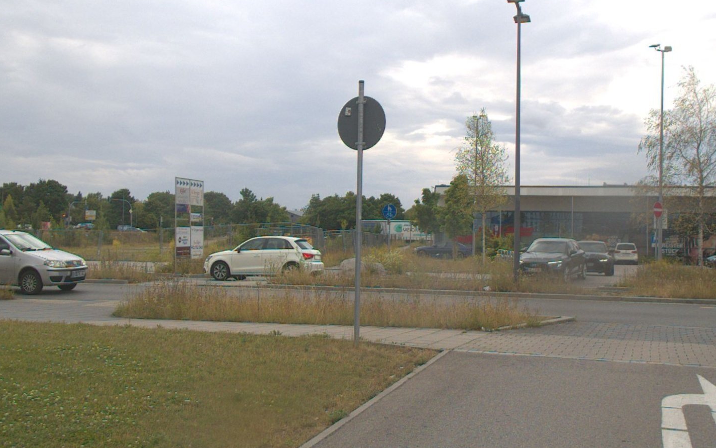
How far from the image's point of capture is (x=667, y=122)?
108 feet

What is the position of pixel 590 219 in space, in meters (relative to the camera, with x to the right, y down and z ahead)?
(21.98, -0.37, 76.98)

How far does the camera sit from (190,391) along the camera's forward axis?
694 centimetres

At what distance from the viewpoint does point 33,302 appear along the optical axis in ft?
55.2

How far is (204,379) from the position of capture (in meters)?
7.44

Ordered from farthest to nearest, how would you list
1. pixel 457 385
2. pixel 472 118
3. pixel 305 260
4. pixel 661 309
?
pixel 472 118 > pixel 305 260 > pixel 661 309 > pixel 457 385

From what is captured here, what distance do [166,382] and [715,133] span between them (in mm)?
29745

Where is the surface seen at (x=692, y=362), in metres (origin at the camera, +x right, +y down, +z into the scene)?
(3.67, 1.44, 8.97)

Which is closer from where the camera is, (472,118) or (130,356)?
(130,356)

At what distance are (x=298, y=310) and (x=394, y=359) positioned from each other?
4842 millimetres

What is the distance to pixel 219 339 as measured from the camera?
9.62 m

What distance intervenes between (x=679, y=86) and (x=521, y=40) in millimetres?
14738

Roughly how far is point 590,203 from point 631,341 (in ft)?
224

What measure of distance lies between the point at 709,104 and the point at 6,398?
31954 mm

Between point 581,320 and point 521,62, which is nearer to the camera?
point 581,320

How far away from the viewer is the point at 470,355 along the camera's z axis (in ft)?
29.8

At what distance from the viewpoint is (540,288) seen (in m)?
19.8

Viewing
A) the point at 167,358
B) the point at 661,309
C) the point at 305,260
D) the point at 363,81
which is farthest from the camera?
the point at 305,260

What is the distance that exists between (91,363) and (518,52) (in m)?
15.6

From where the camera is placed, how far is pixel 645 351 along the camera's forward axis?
10045mm

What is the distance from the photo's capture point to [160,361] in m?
8.16

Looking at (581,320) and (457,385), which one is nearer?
(457,385)

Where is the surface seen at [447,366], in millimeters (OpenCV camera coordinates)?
(901, 1371, 8231)
